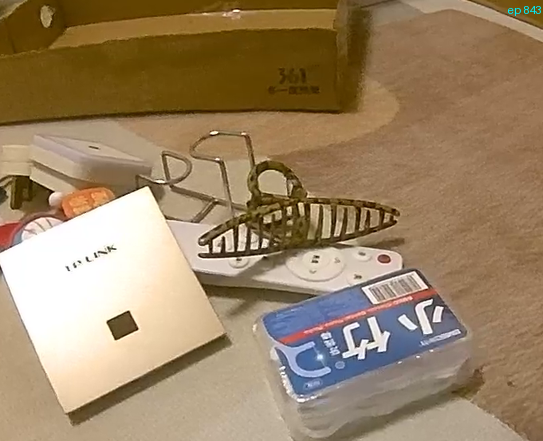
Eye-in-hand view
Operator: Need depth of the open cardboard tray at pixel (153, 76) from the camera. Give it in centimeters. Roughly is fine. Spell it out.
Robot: Forty-three centimetres
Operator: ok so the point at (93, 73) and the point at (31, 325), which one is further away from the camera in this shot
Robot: The point at (93, 73)
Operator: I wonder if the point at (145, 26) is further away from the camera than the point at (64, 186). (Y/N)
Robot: Y
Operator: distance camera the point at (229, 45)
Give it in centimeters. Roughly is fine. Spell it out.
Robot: Forty centimetres
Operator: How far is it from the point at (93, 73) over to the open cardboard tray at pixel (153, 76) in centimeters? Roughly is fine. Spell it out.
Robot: Five centimetres
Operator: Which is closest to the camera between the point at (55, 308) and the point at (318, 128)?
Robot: The point at (55, 308)
